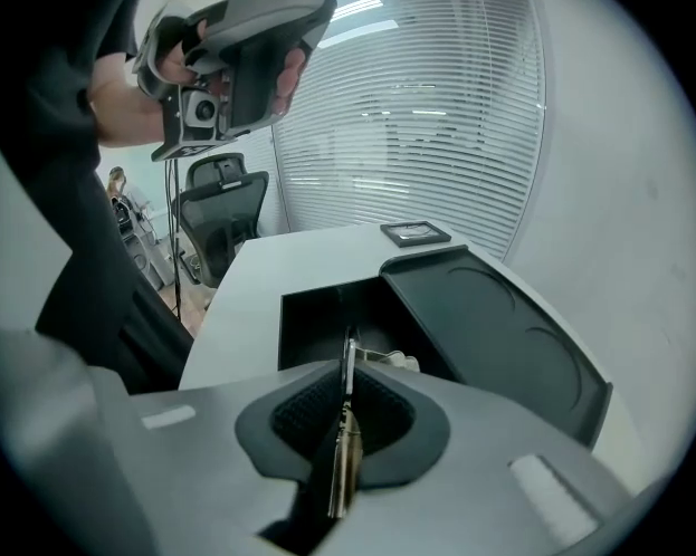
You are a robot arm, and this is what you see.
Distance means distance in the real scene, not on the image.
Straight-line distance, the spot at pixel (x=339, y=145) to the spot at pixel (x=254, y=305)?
808 mm
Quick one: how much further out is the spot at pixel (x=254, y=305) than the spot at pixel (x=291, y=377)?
185 mm
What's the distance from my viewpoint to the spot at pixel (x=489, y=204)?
499 mm
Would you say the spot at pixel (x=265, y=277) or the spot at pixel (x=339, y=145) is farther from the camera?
the spot at pixel (x=339, y=145)
